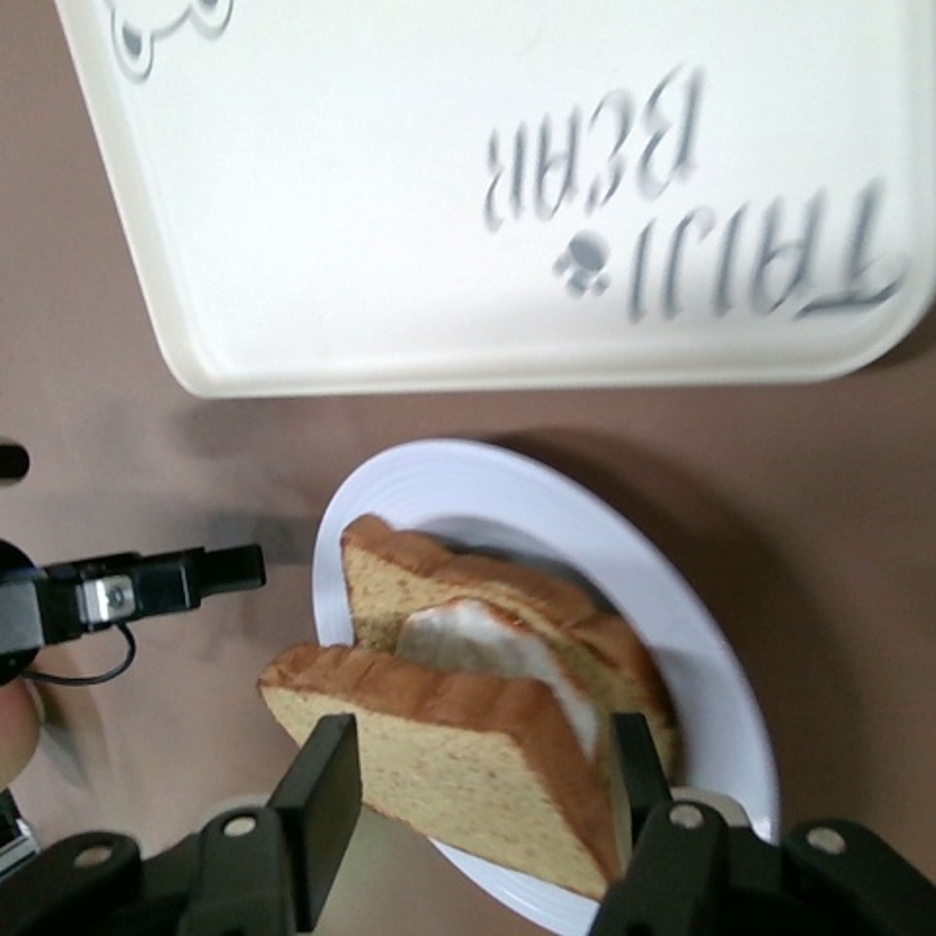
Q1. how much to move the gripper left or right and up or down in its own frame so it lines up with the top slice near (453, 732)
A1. 0.6 inches left and 1.3 inches down

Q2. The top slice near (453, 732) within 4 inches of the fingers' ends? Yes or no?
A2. Yes

